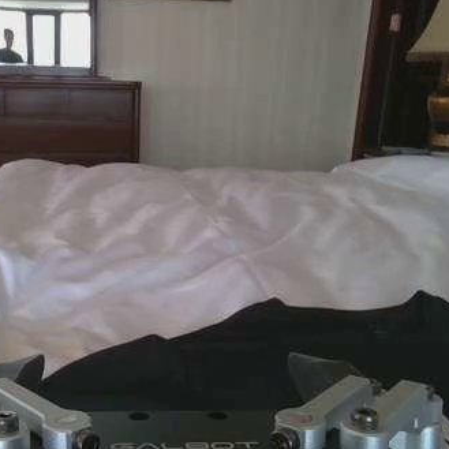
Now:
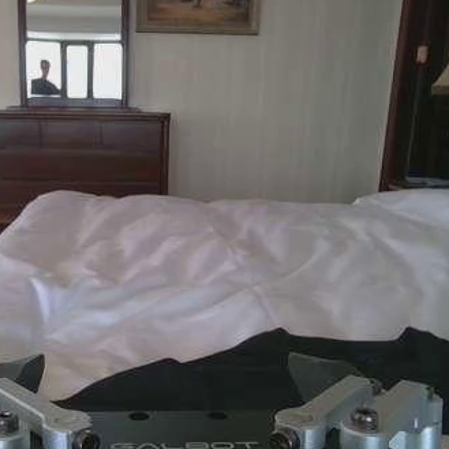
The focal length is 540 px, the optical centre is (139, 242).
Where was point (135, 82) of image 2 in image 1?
[104, 50]
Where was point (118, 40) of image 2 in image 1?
[85, 9]
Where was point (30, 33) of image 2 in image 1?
out of view
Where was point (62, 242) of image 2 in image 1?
[28, 211]
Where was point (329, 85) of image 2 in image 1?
[302, 54]
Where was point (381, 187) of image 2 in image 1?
[354, 156]
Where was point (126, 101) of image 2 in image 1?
[95, 70]
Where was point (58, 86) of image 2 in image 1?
[23, 55]
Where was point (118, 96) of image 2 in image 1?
[86, 64]
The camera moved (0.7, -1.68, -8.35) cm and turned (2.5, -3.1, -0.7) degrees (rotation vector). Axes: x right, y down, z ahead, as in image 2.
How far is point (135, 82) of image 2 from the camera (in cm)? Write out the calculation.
In image 1: (104, 50)
Lens distortion: small
Corrected for the turn = (104, 50) rotated by (-2.5, 3.1, 0.7) degrees = (136, 76)
Shift in y = 76 - 82 = -6 px, too small to triangulate
Depth by eye ≈ 355.8 cm
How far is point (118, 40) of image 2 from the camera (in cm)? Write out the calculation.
In image 1: (85, 9)
Lens distortion: small
Corrected for the turn = (85, 9) rotated by (-2.5, 3.1, 0.7) degrees = (118, 37)
Shift in y = 37 - 40 = -3 px, too small to triangulate
Depth by eye ≈ 345.0 cm
